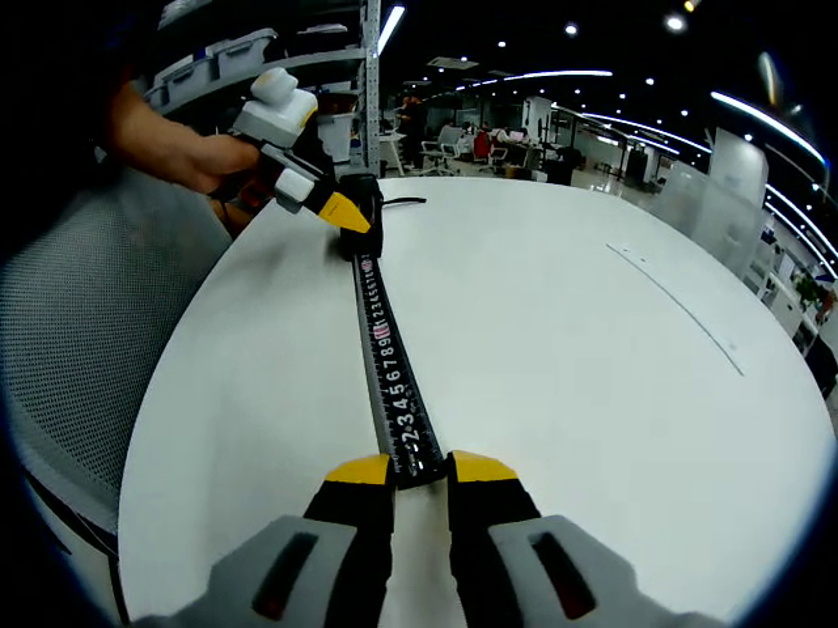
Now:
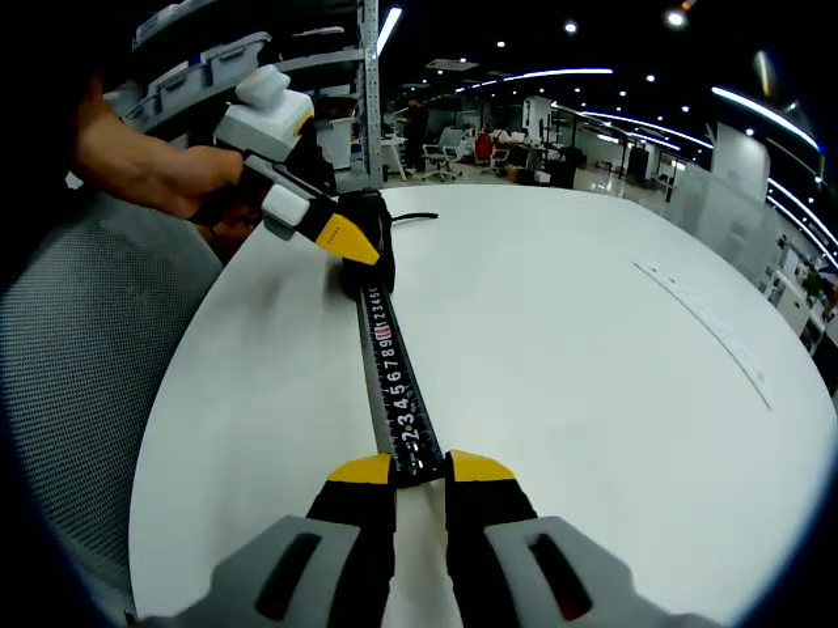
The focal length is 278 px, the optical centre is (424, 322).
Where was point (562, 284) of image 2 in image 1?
[532, 255]
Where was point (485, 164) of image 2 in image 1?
[483, 162]
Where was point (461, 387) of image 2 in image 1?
[433, 321]
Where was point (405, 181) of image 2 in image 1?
[403, 176]
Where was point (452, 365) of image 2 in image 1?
[427, 306]
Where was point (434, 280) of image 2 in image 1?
[418, 248]
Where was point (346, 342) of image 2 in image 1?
[341, 290]
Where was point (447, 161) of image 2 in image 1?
[445, 158]
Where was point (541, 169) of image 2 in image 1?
[538, 168]
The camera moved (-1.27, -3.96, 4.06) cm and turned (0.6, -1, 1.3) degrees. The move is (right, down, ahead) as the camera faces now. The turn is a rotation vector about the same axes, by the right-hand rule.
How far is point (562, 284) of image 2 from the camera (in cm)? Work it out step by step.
In image 1: (532, 255)
Lens distortion: too large to triangulate
Depth ≈ 26.2 cm
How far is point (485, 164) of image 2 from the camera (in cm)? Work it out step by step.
In image 1: (483, 162)
Lens distortion: too large to triangulate
Depth ≈ 443.1 cm
